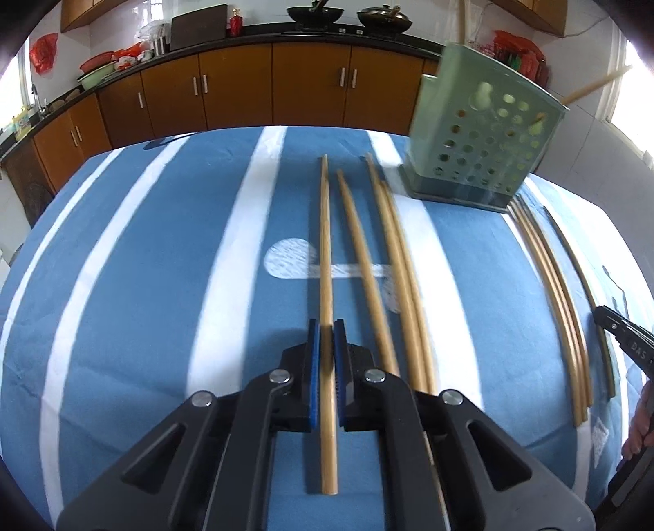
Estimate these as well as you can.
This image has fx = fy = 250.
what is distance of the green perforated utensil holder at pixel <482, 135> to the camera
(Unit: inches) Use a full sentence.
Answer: The z-distance from the camera to the green perforated utensil holder at pixel <482, 135> is 6.2 inches.
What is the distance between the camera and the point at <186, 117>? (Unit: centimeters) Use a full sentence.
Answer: The camera sees the point at <186, 117> at a depth of 106.9 centimeters.
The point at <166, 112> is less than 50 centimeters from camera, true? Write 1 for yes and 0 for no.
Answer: 0
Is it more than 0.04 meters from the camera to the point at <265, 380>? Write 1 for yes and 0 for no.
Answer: 1
